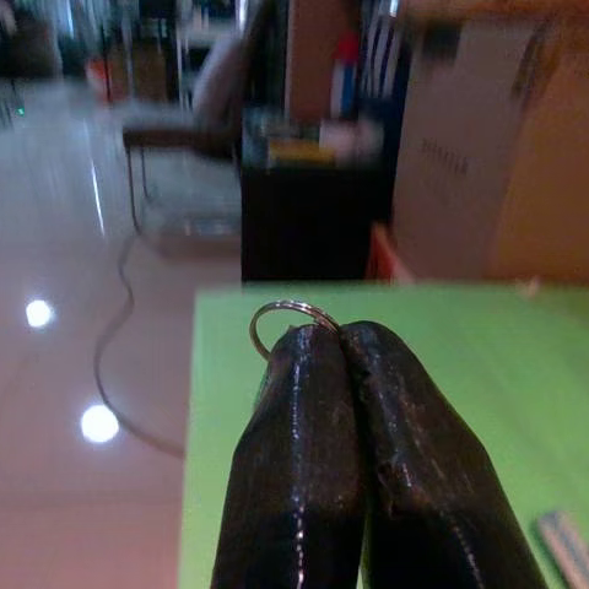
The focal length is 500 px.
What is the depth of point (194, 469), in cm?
27.6
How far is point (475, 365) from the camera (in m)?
0.39
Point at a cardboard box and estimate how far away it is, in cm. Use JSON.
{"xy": [546, 162], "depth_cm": 48.2}
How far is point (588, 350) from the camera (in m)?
0.42
